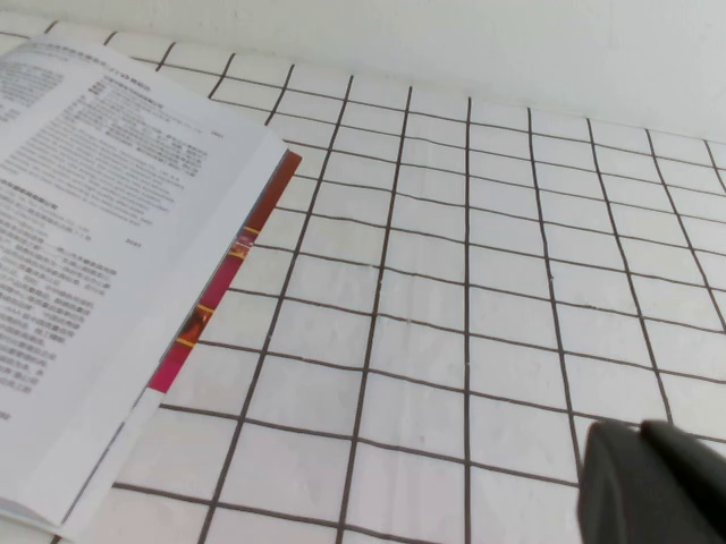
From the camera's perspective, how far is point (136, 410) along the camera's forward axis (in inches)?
11.34

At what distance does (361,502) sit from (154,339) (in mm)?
117

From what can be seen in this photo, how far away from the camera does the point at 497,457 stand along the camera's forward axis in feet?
0.984

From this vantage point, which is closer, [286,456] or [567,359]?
[286,456]

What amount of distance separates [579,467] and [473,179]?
228 mm

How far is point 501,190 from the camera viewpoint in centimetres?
46.5

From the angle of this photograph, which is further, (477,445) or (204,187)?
(204,187)

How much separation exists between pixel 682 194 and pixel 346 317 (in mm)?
295

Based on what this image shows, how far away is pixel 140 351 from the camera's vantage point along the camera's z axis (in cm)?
30.2

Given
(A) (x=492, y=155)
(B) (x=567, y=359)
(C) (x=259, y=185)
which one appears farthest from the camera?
(A) (x=492, y=155)

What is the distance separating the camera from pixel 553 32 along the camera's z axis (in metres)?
0.529

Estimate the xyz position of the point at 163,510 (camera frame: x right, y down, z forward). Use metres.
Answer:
(-0.073, 0.083, 0.258)

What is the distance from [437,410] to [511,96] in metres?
0.343

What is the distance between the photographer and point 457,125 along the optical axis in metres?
0.526

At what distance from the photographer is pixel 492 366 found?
34.0cm

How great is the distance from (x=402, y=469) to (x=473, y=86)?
375mm

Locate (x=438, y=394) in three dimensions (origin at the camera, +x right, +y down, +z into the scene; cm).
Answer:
(3.6, 5.0, 32.0)

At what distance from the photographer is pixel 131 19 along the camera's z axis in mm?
554

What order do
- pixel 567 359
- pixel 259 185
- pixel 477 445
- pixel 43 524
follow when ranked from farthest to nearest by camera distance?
pixel 259 185 → pixel 567 359 → pixel 477 445 → pixel 43 524

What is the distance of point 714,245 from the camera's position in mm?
456

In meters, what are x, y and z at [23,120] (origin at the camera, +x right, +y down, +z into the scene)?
(-0.206, -0.102, 0.424)

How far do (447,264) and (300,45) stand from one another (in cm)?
26.1

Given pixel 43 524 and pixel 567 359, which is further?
pixel 567 359
